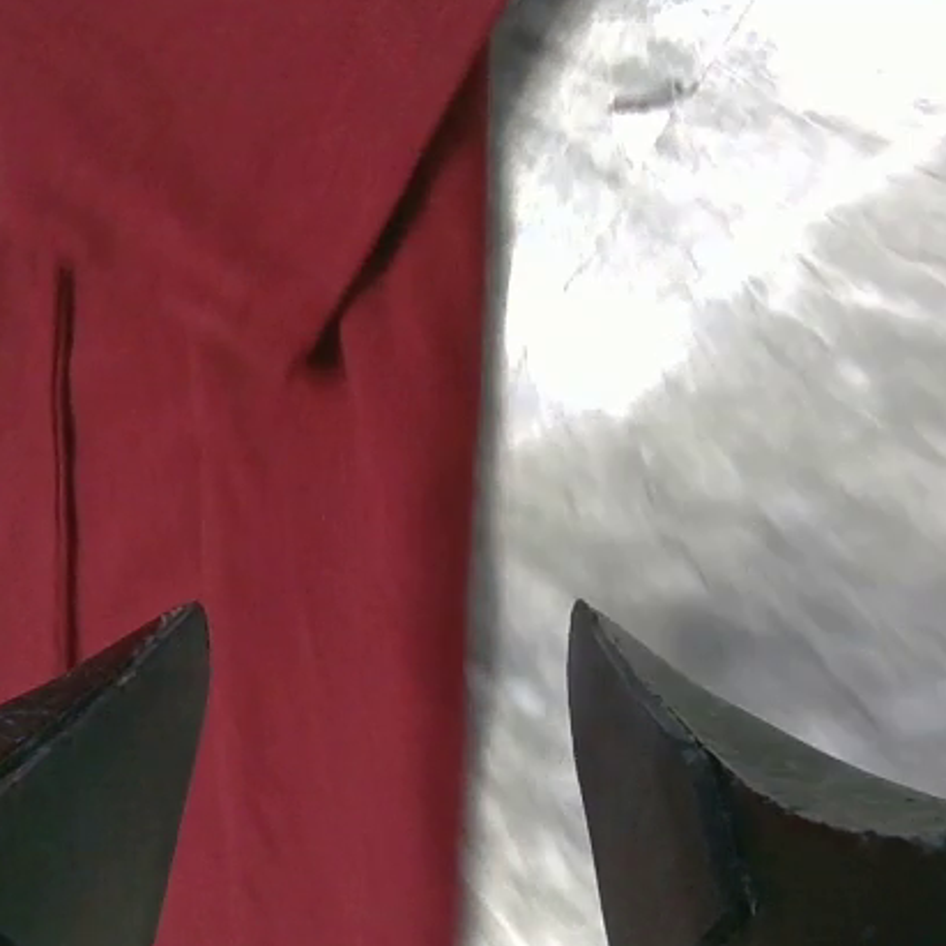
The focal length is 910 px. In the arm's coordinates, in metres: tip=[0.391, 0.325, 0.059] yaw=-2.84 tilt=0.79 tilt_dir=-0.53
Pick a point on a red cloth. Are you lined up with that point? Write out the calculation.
Red cloth: pixel (139, 226)
Going straight down, the gripper lands at: (505, 554)
Error right in the image ≈ -0.082 m
Error up in the image ≈ 0.062 m
Image right, in the arm's axes = (cos(yaw), sin(yaw)) = (cos(-2.84), sin(-2.84)) = (-0.955, -0.297)
Image up, in the arm's axes = (-sin(yaw), cos(yaw)) = (0.297, -0.955)
Move = error right · image right + error up · image up = -0.082 · (-0.955, -0.297) + 0.062 · (0.297, -0.955) = (0.097, -0.035) m
New position = tip + move = (0.391, 0.325) + (0.097, -0.035) = (0.488, 0.290) m
Length of the move = √(0.097² + (-0.035)²) = 0.103 m
Lined up (within 0.02 m)? 0.103 ≥ 0.02, so no
